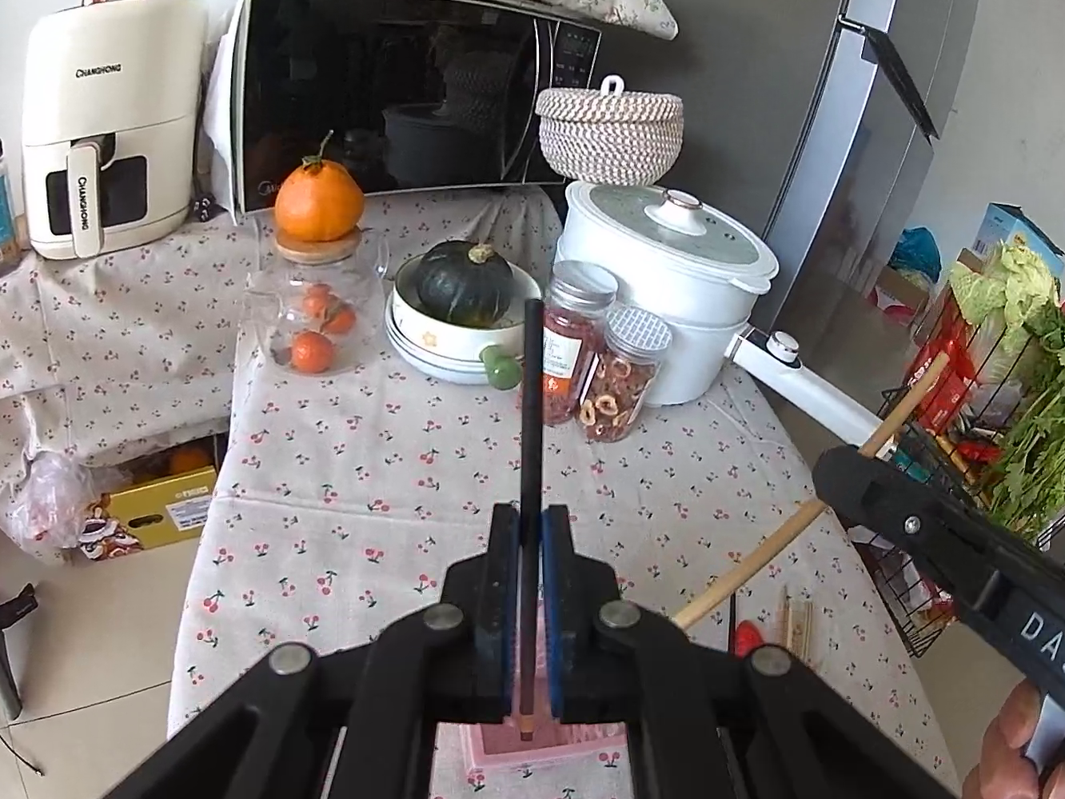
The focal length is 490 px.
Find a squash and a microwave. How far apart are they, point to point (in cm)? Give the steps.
Squash: pixel (463, 281), depth ≈ 44.6 cm
Microwave: pixel (423, 78), depth ≈ 45.4 cm
Difference in the image plane ≈ 25.1 cm
Depth difference = 45.4 - 44.6 = 0.8 cm
Distance = √(difference in the image plane² + depth difference²) = √(25.1² + 0.8²) = 25.1 cm
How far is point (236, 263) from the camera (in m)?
0.489
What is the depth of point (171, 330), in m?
0.466
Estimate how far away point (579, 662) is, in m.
0.070
